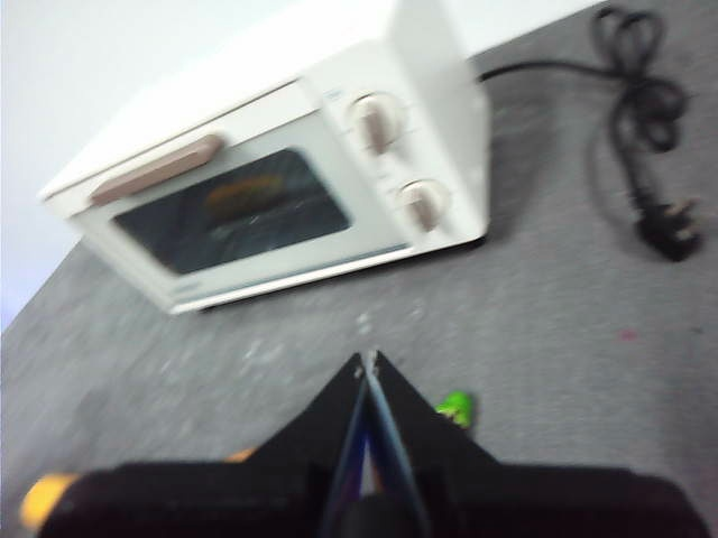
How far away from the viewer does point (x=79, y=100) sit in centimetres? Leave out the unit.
84.6
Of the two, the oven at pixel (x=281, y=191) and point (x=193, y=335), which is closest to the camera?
oven at pixel (x=281, y=191)
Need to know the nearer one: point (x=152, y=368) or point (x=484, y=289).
point (x=484, y=289)
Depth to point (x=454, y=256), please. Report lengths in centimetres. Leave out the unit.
44.5
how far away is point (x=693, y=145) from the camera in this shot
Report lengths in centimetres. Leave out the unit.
40.4
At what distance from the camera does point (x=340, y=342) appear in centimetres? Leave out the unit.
43.9
